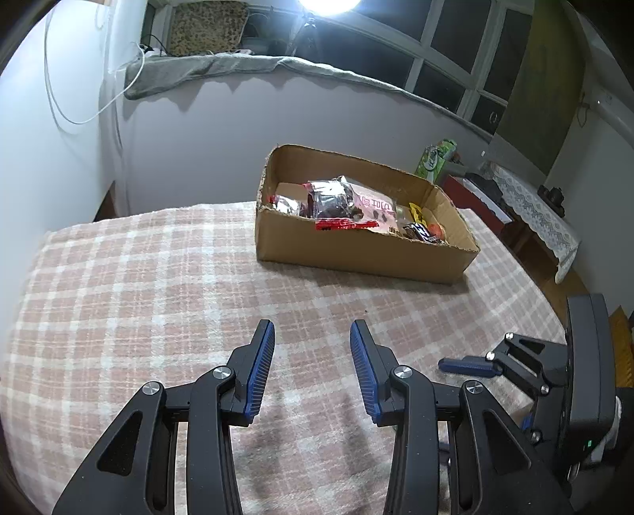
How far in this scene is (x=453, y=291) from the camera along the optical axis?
0.275 metres

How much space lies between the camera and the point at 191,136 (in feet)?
1.746

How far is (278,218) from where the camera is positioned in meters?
0.201

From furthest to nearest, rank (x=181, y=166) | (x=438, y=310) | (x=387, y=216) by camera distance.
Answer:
(x=181, y=166), (x=387, y=216), (x=438, y=310)

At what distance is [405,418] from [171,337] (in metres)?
0.177

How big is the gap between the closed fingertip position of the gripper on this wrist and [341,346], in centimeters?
7.9

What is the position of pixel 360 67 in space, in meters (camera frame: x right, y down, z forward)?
(0.297, -1.210, 1.124)

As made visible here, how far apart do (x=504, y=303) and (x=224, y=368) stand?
0.381 m

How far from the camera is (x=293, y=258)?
240 mm

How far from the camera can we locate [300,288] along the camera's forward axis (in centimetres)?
23.1

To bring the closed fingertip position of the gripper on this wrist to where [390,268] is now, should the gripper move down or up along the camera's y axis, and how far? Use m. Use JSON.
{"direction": "up", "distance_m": 0.029}

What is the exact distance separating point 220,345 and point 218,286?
5.8 centimetres

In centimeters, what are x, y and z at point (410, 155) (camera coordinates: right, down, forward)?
(39.0, -42.8, 84.9)

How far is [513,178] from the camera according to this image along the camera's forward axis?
89.0 centimetres

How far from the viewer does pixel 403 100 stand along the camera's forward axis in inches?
25.70

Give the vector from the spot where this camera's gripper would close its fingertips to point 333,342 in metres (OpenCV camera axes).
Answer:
(0.018, 0.032, 0.067)

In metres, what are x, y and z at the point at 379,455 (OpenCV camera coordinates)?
(0.048, 0.140, 0.132)

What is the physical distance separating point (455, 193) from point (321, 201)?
849 millimetres

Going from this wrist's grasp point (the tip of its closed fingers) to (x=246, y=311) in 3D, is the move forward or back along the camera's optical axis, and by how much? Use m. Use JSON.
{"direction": "forward", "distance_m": 0.069}

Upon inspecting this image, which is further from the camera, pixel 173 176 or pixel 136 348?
pixel 173 176

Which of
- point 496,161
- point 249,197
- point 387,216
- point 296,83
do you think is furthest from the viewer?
point 496,161

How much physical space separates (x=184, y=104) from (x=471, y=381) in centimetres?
70.6

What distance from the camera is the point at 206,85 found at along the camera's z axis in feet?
1.466

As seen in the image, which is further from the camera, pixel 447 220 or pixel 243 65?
pixel 243 65

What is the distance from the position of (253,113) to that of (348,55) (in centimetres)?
103.6

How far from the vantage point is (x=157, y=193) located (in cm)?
60.4

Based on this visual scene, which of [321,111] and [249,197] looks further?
[249,197]
